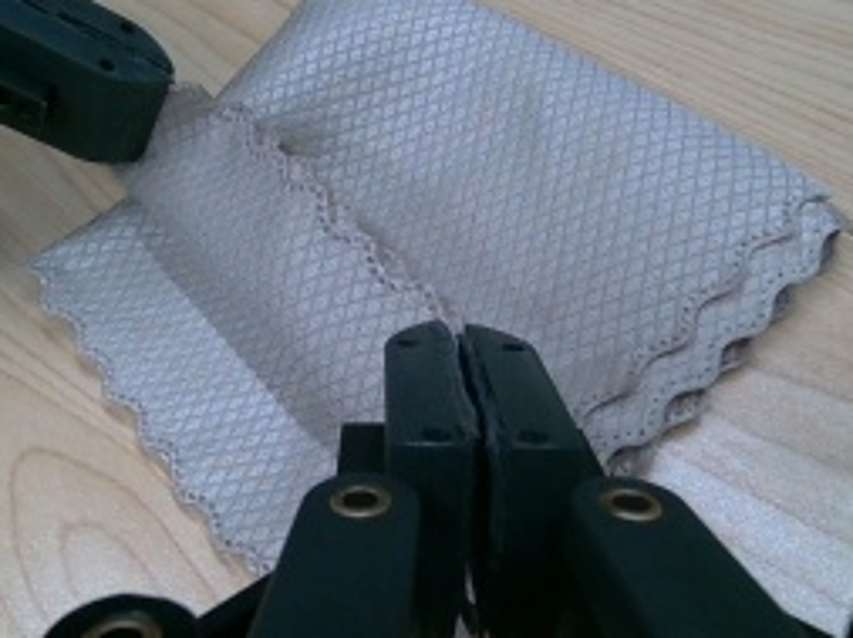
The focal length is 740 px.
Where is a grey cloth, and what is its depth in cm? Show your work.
Pixel: (426, 170)
Endpoints: (213, 518), (591, 65)
Apparent span = sqrt((591 - 213)^2 + (518 - 65)^2) = 590 px
Real span ≈ 11.2 cm
Distance from the camera = focal length * real span / apparent span = 740 * 11.2 / 590 = 14.0 cm
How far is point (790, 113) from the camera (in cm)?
15.7
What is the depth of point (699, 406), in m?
0.117
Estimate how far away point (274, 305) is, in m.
0.129
